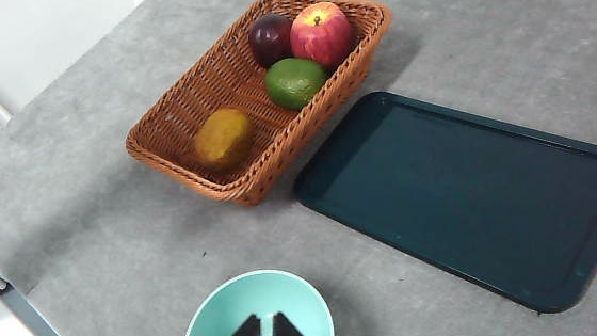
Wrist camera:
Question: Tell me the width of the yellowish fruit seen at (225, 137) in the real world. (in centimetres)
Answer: Around 7.2cm across.

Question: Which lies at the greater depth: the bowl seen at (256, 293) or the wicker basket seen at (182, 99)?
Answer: The wicker basket is further.

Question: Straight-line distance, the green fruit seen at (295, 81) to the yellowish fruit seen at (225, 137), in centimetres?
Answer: Somewhere around 9.5cm.

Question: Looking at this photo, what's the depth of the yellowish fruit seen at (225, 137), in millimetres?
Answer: 503mm or so.

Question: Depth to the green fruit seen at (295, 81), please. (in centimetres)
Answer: 50.9cm, roughly.

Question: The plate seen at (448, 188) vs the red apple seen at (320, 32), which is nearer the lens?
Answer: The nearer one is the plate.

